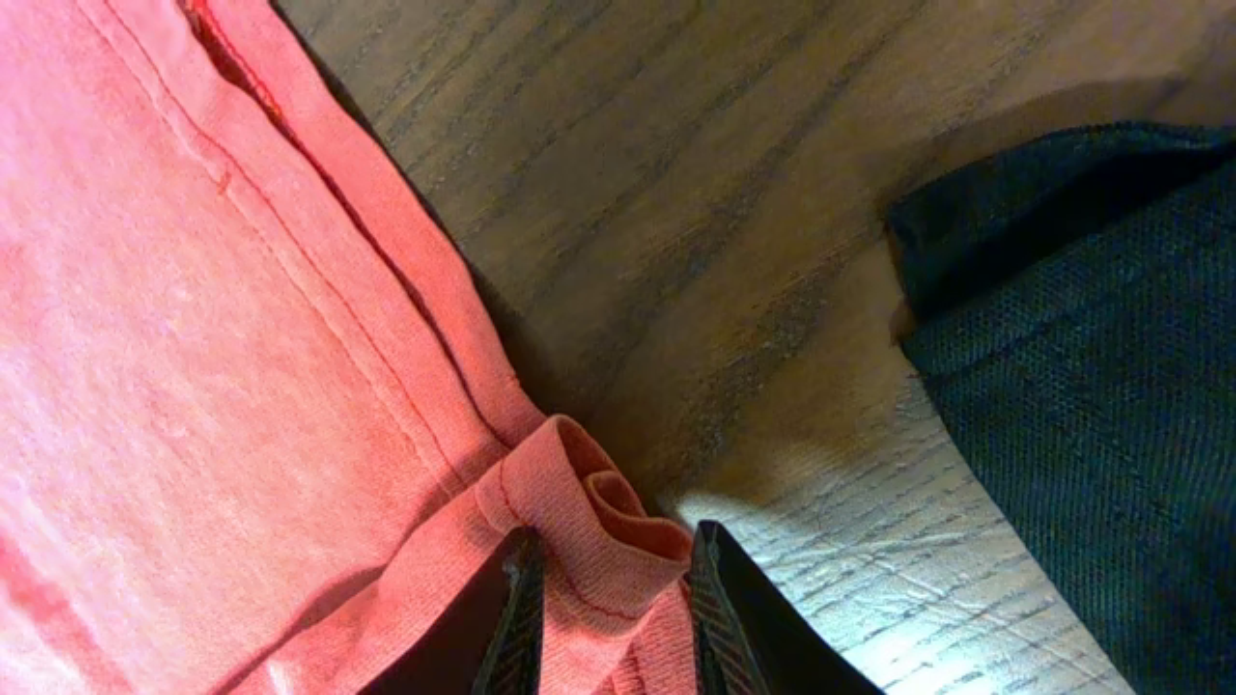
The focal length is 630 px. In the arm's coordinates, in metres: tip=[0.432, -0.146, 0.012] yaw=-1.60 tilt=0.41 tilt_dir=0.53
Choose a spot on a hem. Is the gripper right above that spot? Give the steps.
Hem: pixel (578, 504)
Where the gripper would land: (620, 558)
Offset right in the picture ≈ -0.007 m
Offset up in the picture ≈ 0.009 m
Picture right, in the arm's axes = (cos(yaw), sin(yaw)) = (cos(-1.60), sin(-1.60)) = (-0.029, -1.000)
Picture up, in the arm's axes = (-sin(yaw), cos(yaw)) = (1.000, -0.029)
Move = offset right * picture right + offset up * picture up = -0.007 * (-0.029, -1.000) + 0.009 * (1.000, -0.029) = (0.009, 0.007) m
Target = tip + move = (0.432, -0.146) + (0.009, 0.007) = (0.441, -0.139) m
Distance to move = sqrt(0.009^2 + 0.007^2) = 0.011 m
Lined up (within 0.02 m)? 0.011 < 0.02, so yes
